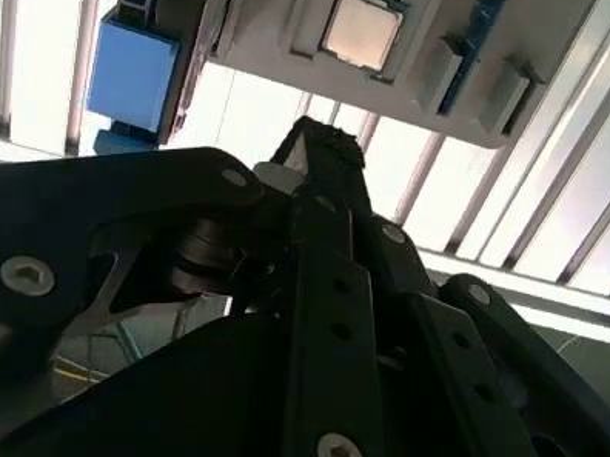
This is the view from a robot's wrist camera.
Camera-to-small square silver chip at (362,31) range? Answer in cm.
29 centimeters
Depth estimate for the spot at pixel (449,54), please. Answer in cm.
29 centimeters
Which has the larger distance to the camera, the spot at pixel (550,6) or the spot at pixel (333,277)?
the spot at pixel (550,6)
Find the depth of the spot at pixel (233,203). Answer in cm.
10 centimeters
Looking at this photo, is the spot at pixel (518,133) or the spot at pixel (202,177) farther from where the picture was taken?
the spot at pixel (518,133)
